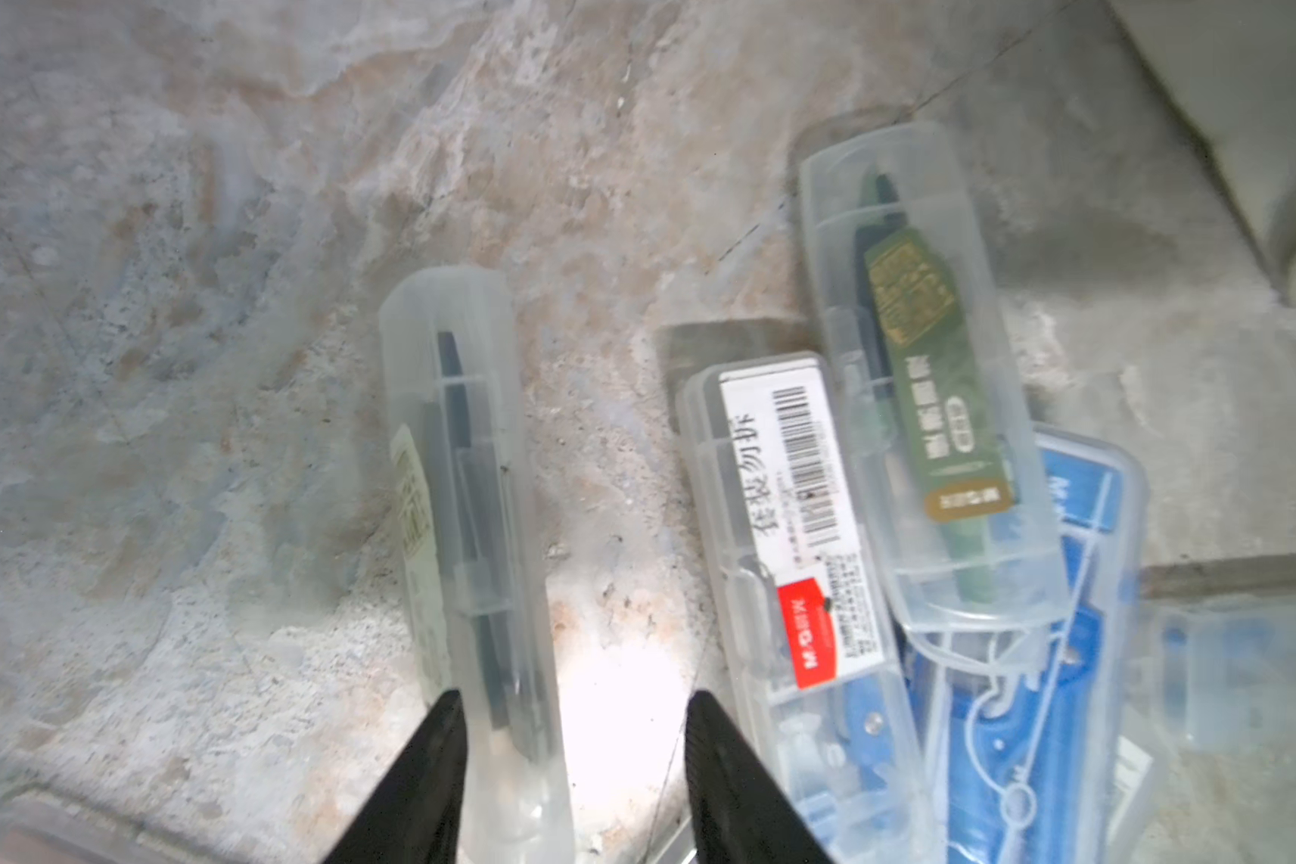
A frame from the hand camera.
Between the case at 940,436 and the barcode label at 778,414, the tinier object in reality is the barcode label.
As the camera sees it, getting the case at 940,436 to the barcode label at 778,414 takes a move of 4 cm to the left, 1 cm up and 0 cm back.
